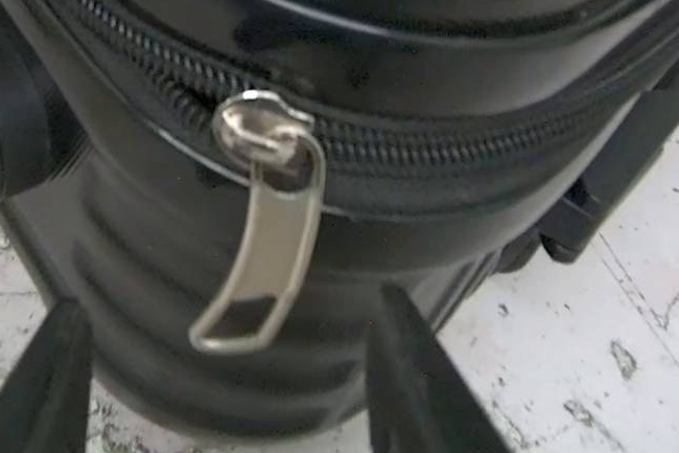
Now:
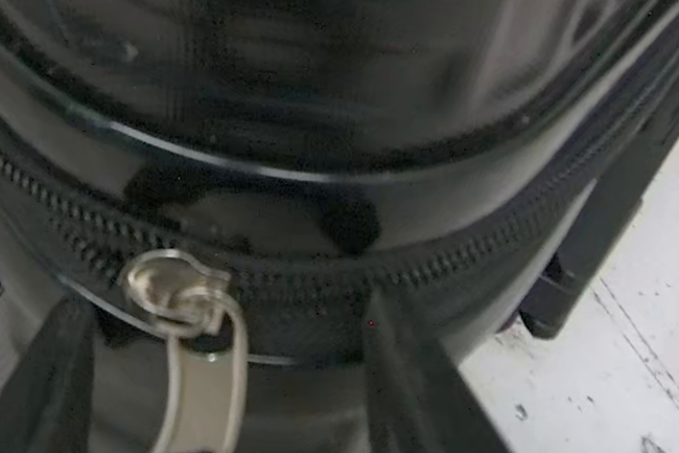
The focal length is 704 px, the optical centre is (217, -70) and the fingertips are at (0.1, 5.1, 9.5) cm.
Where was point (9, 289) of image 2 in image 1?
[93, 142]
